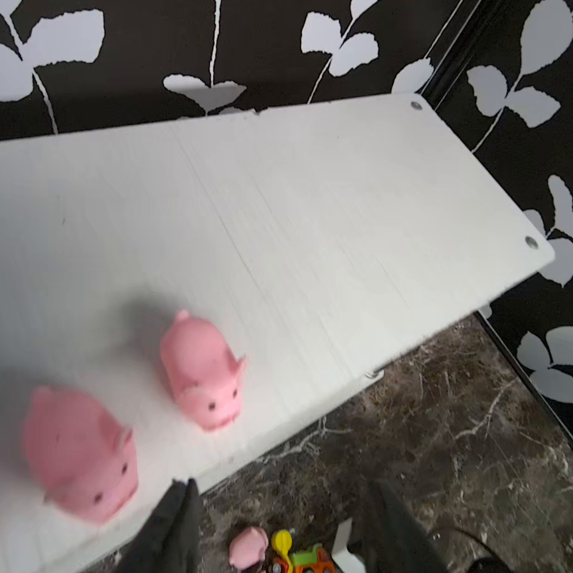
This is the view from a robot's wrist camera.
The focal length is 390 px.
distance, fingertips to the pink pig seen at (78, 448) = 8 cm
